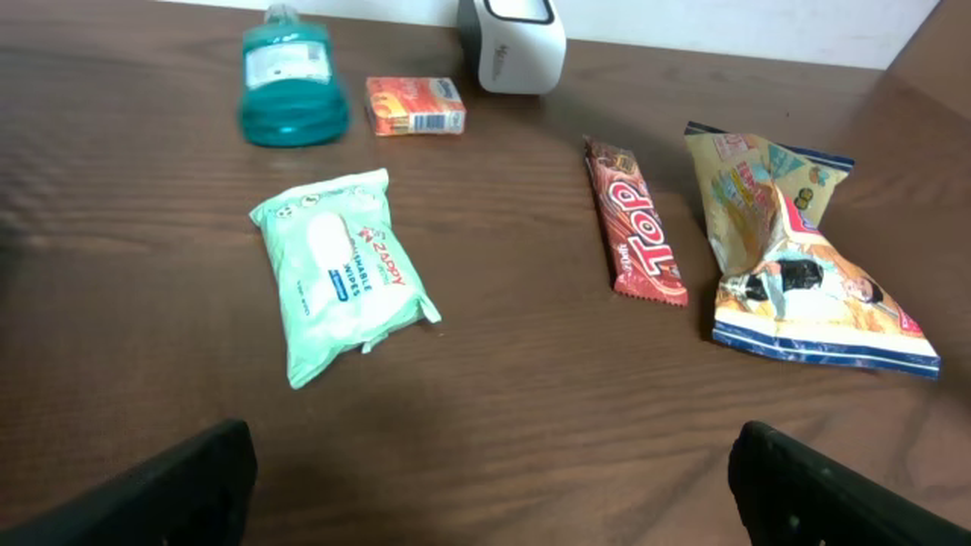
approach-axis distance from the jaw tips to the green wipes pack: 0.145m.
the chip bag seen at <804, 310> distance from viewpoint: 0.307m.
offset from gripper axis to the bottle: 0.136m to the left; 0.022m up.
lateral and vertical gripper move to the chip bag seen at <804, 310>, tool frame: 0.199m to the right; 0.083m down.
